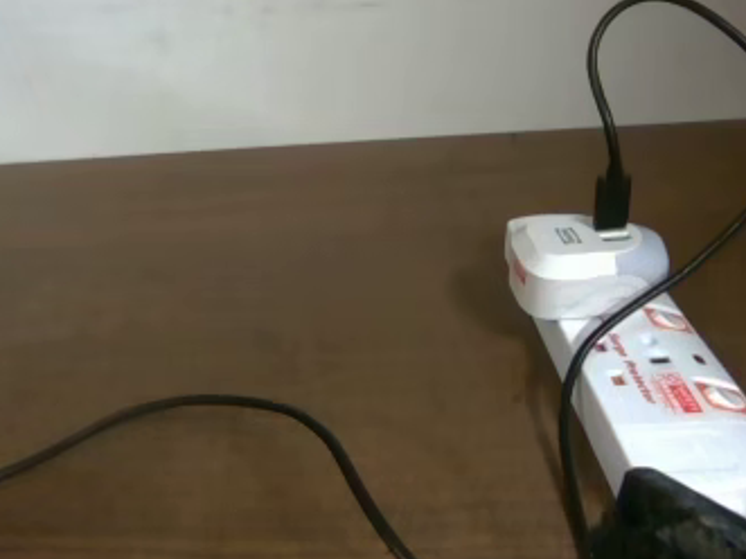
**Quick one: lateral offset from the jaws to the white adapter at pixel (670,420)?**
Right by 16.2 cm

**How much reach is still needed along the approach axis to get level with the white adapter at pixel (670,420)?**
16.4 cm

